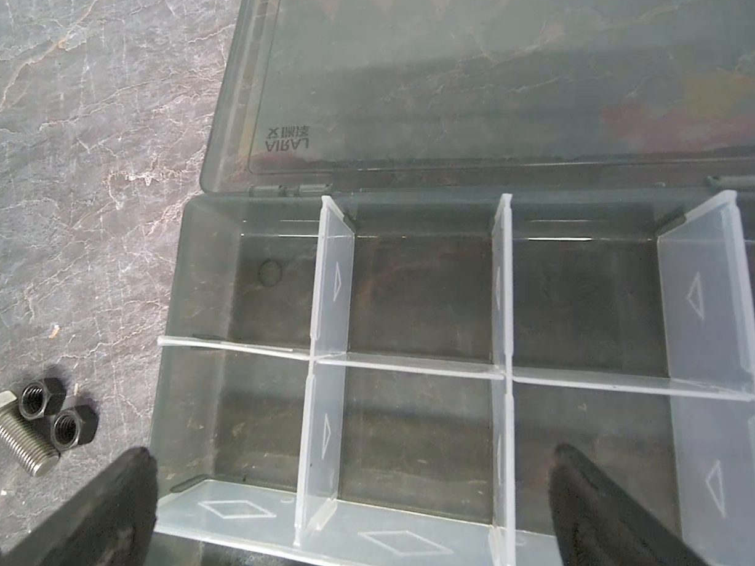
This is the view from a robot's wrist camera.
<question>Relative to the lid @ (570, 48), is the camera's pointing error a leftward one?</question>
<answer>Yes.</answer>
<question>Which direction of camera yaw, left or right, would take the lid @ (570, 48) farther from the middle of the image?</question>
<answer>Left.</answer>
